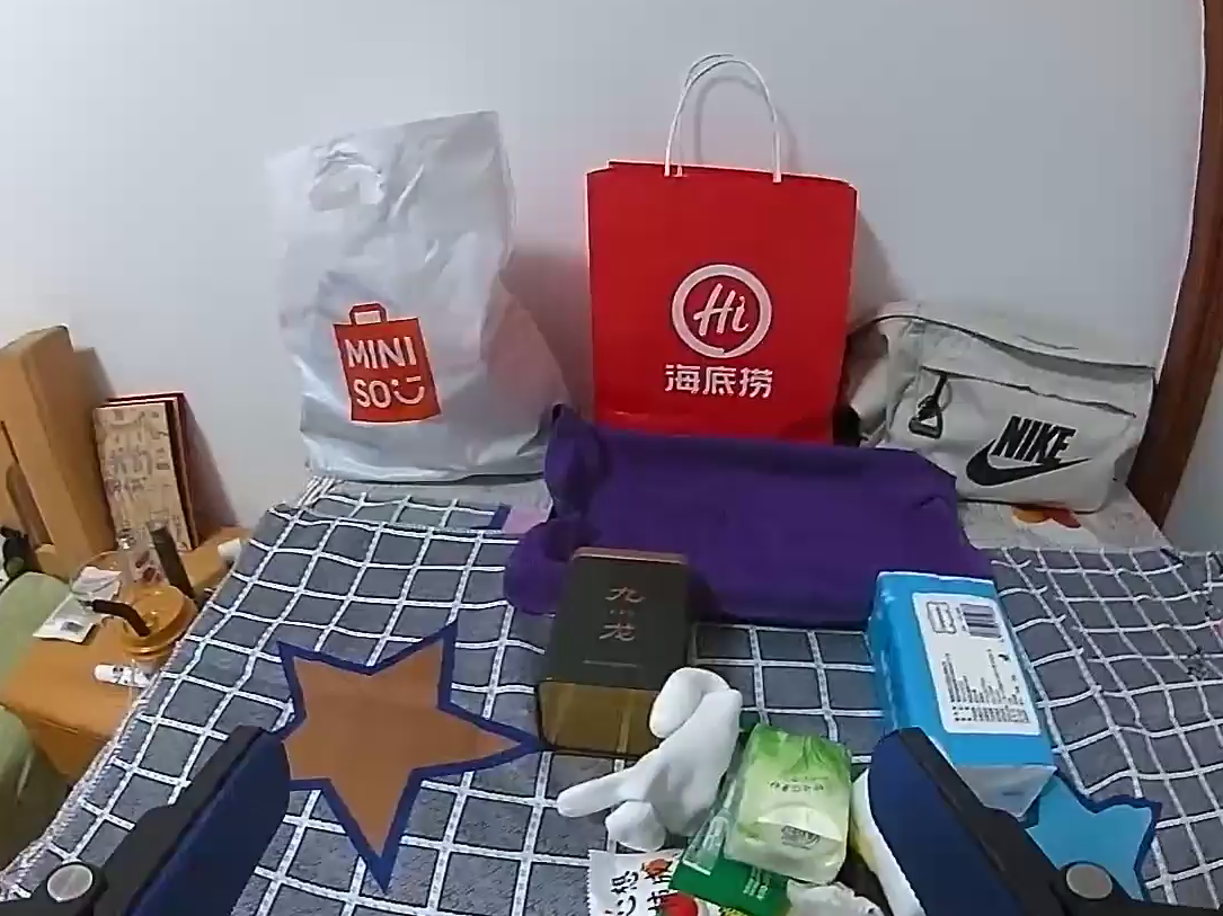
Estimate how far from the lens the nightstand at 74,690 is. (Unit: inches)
~24.5 inches
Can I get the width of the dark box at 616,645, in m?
~0.073 meters
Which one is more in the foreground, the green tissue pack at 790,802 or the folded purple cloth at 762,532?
the green tissue pack
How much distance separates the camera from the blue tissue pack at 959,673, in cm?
~35.1 centimeters
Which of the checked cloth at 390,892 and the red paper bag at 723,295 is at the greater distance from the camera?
the red paper bag
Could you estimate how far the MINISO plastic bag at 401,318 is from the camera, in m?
~0.506 meters
